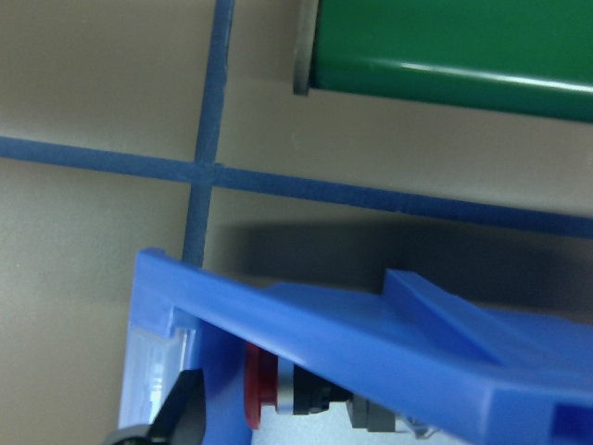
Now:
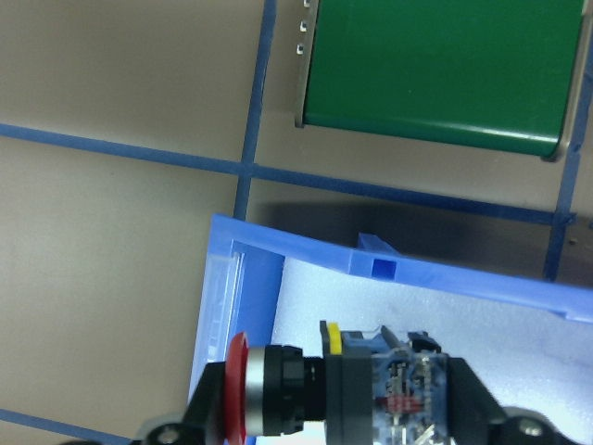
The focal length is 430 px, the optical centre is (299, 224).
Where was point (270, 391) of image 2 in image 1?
moved
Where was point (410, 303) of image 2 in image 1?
hidden
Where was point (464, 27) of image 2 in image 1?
out of view
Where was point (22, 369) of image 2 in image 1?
out of view
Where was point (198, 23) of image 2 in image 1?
out of view
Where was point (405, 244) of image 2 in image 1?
[460, 284]
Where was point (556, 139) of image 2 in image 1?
out of view
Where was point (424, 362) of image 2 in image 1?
moved
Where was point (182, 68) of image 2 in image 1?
out of view
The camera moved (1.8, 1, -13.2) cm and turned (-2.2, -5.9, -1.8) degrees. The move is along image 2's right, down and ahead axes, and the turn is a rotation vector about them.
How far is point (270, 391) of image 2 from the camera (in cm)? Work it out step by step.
In image 1: it moved, so can't triangulate
Estimated depth ~ 13.7 cm
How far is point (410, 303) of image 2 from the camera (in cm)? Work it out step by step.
In image 1: hidden, so can't triangulate
Estimated depth ~ 31.4 cm
